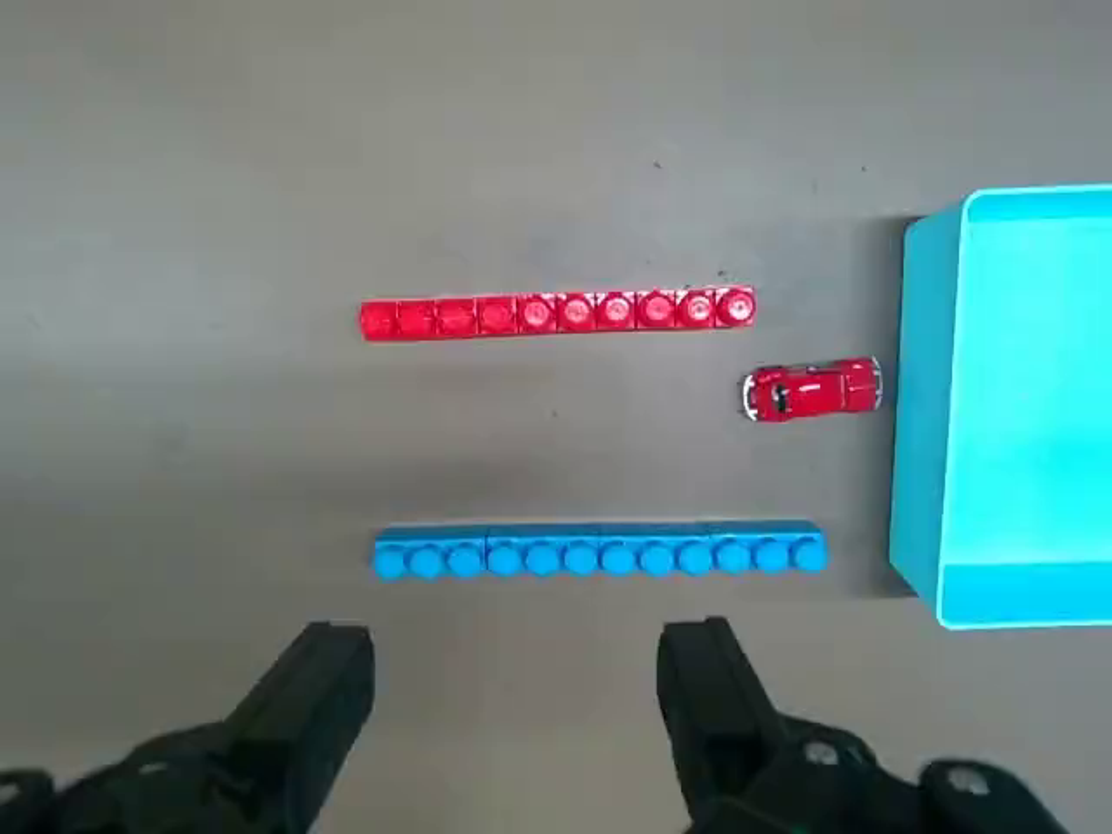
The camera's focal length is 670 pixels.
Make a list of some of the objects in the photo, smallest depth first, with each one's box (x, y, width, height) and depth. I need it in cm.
1. red toy brick strip: [360, 285, 396, 57]; 50.9 cm
2. red toy car: [742, 356, 141, 66]; 54.1 cm
3. blue toy brick strip: [372, 521, 455, 59]; 54.8 cm
4. light blue plastic bin: [890, 186, 222, 443]; 58.2 cm

